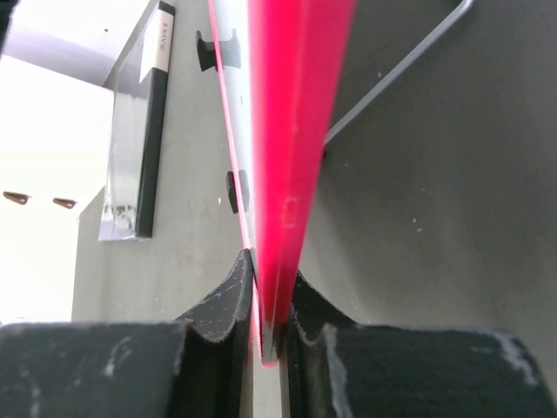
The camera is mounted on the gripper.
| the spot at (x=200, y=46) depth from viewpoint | 286 millimeters |
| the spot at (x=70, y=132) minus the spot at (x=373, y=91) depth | 398 millimeters |
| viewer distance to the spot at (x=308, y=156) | 54 millimeters |
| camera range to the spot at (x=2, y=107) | 526 millimeters |
